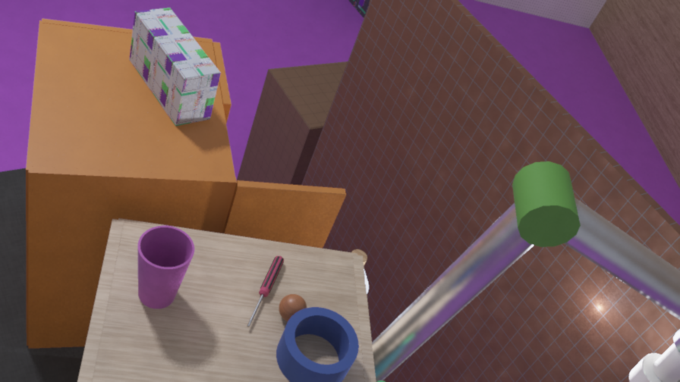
[INFO] the cup at pixel (166,254) distance from viewpoint: 96.8 centimetres
[INFO] camera-to-ball at pixel (291,305) distance: 99.3 centimetres
[INFO] the box at pixel (173,66) depth: 109.6 centimetres
[INFO] pixel (55,330) z-depth: 127.7 centimetres
